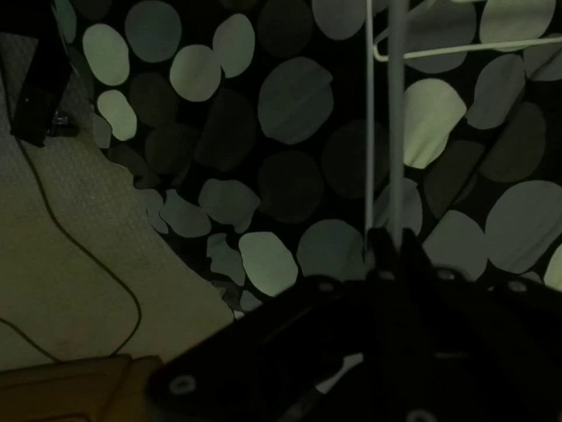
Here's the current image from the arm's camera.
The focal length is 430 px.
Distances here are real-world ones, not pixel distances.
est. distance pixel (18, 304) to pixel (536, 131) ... 1.42 m
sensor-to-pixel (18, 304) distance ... 1.33 m
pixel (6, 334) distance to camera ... 1.36 m
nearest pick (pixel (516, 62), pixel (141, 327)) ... pixel (516, 62)
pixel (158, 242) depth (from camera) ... 1.28 m
